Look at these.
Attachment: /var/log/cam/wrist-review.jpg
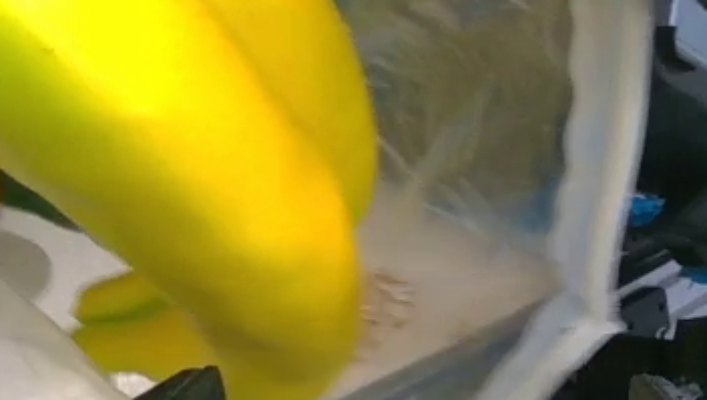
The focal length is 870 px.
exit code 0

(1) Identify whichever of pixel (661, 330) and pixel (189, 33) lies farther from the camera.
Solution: Pixel (661, 330)
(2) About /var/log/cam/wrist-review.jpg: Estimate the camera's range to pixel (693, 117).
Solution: 290 mm
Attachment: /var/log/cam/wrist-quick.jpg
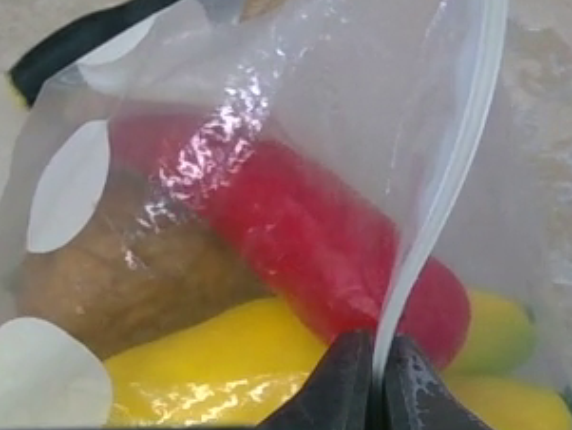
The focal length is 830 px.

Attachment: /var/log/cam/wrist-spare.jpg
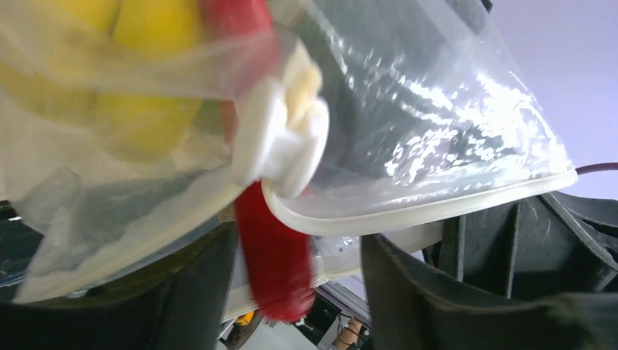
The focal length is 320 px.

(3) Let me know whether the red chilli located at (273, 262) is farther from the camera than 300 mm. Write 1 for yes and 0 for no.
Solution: 0
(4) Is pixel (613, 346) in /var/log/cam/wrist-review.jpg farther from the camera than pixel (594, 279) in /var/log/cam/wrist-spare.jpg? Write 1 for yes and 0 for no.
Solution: 1
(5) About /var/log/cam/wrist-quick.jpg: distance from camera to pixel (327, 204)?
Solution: 171 mm
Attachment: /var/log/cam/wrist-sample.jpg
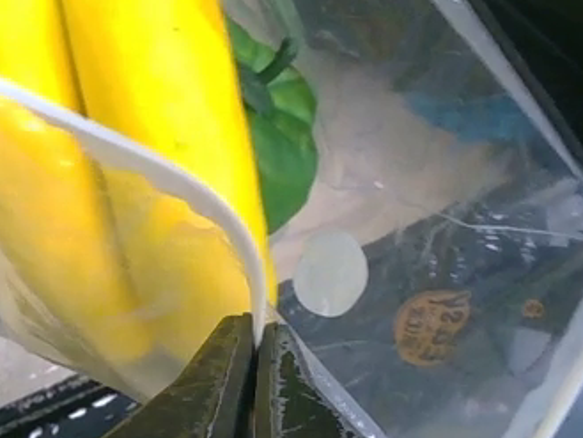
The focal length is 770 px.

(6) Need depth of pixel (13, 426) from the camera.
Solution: 322 mm
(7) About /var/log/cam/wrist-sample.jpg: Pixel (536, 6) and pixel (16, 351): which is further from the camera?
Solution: Pixel (16, 351)
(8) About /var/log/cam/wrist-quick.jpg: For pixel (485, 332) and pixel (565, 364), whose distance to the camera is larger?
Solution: Pixel (565, 364)
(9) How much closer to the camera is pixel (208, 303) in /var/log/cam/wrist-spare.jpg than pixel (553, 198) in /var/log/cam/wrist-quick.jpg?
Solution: 207 mm
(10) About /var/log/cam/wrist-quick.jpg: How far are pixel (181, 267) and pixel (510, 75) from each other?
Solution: 196 mm
